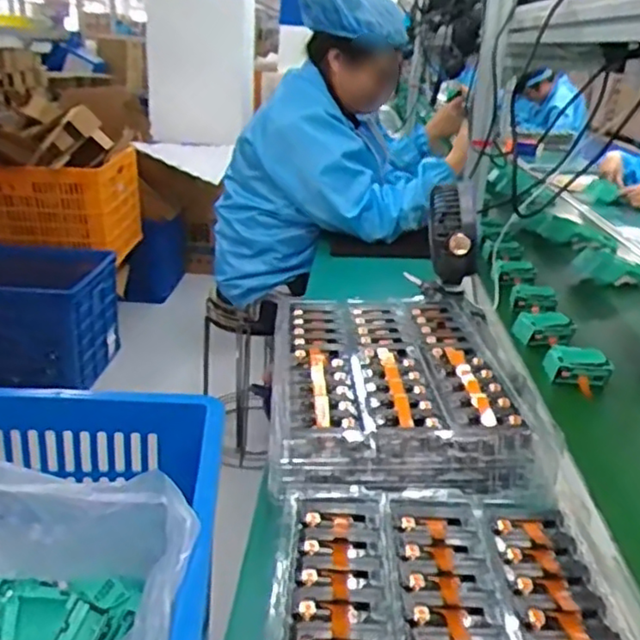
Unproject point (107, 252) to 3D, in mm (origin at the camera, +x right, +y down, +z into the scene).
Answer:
(-809, -257, 2486)

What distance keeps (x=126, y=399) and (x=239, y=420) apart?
1.304m

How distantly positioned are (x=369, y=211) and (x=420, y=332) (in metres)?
0.674

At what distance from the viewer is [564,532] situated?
56.5 centimetres

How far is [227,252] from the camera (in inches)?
63.24

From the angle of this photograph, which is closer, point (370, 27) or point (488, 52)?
point (488, 52)

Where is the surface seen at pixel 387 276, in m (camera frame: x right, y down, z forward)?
(0.150, -0.096, 1.450)

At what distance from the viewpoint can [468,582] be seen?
0.513 meters

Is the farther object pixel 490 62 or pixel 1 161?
pixel 1 161

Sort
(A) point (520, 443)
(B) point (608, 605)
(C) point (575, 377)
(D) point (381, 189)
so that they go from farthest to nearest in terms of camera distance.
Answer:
1. (D) point (381, 189)
2. (C) point (575, 377)
3. (A) point (520, 443)
4. (B) point (608, 605)

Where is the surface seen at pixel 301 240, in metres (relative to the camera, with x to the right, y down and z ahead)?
(-0.046, -0.198, 1.627)

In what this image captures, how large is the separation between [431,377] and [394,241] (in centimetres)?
83.0

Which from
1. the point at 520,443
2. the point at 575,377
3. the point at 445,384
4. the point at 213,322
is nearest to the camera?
the point at 520,443

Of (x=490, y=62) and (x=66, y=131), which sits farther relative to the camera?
(x=66, y=131)

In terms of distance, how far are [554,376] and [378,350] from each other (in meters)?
0.282

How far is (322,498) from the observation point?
61.5 centimetres

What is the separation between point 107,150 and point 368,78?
4.051ft

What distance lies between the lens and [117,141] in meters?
2.530

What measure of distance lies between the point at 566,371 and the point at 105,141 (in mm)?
1994

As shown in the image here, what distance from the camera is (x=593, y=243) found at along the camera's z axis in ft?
5.267

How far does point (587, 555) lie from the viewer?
0.540m

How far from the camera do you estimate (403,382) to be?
0.725 metres

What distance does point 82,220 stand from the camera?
2.427m
